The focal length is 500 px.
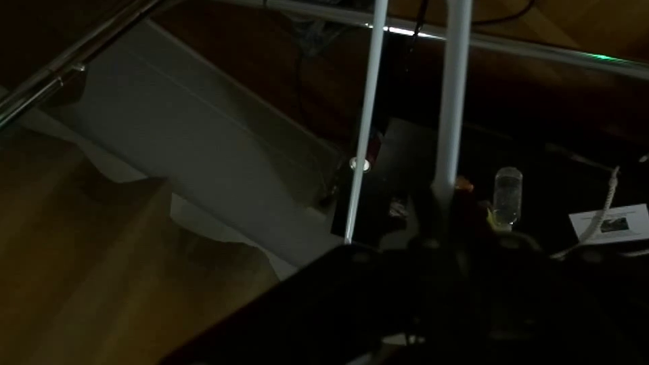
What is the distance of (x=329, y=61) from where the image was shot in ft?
5.52

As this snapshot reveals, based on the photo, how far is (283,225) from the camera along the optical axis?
161.4 cm

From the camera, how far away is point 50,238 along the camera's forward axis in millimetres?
1145

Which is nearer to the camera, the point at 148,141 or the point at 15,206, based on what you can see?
the point at 15,206

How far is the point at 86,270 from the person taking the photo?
43.95 inches

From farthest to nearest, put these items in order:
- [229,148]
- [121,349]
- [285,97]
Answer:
[285,97] → [229,148] → [121,349]

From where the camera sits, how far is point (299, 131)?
190.0cm

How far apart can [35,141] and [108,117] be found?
0.880ft

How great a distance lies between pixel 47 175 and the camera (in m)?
1.20

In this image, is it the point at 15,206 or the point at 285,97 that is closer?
the point at 15,206

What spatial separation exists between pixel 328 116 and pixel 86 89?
2.620 ft

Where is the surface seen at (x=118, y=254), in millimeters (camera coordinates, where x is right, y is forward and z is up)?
(-454, 1128, -160)

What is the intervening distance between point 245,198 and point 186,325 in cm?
50.1

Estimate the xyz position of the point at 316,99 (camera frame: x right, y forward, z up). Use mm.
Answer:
(-29, 1814, 303)

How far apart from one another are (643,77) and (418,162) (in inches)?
28.83

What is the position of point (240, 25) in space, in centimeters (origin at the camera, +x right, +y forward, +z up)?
(-28.4, 169.0, 53.5)

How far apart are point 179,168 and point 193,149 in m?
0.09

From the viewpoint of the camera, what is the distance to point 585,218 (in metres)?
1.25

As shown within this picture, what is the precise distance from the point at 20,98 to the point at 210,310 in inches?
30.95

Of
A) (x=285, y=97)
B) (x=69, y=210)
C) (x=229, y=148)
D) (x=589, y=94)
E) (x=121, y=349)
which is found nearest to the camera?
(x=121, y=349)

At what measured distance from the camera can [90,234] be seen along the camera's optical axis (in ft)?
3.87

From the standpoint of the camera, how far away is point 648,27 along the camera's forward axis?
1.29m

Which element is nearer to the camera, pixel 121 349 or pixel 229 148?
pixel 121 349
